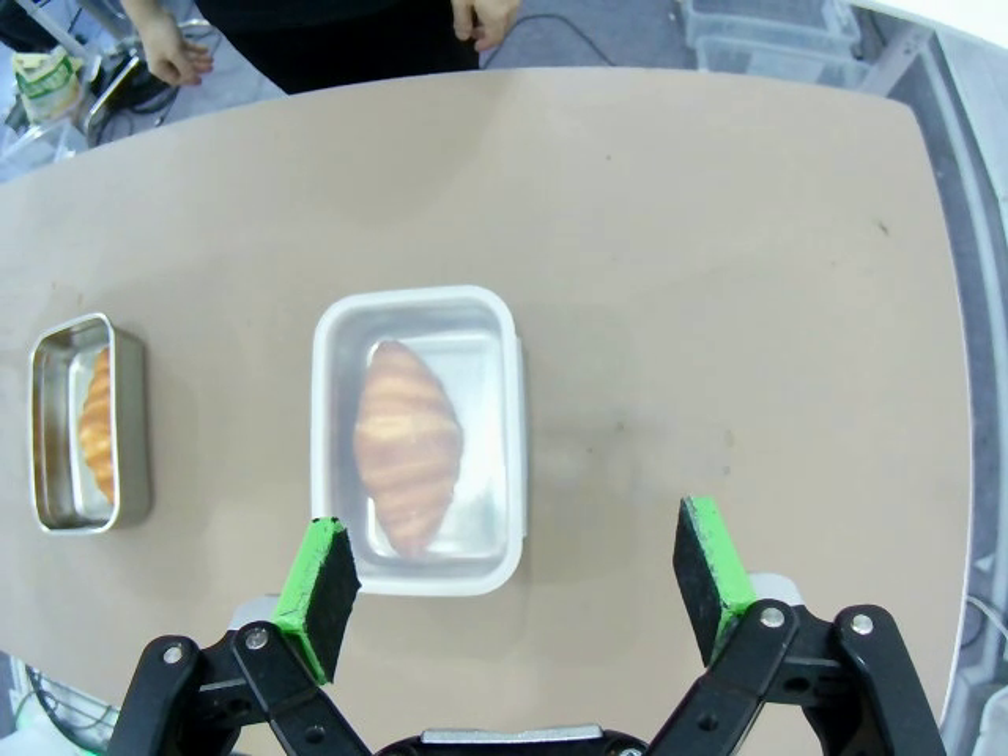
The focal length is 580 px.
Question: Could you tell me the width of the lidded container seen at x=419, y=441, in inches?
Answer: Around 5.4 in across.

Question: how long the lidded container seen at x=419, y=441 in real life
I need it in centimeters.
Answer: It comes to about 19.4 cm.

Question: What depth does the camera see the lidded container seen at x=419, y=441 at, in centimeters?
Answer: That's 36.1 cm.

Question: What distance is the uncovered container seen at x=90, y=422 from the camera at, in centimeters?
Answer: Around 39.2 cm.

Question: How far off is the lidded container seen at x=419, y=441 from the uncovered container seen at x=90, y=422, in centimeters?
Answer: My estimate is 29.2 cm.

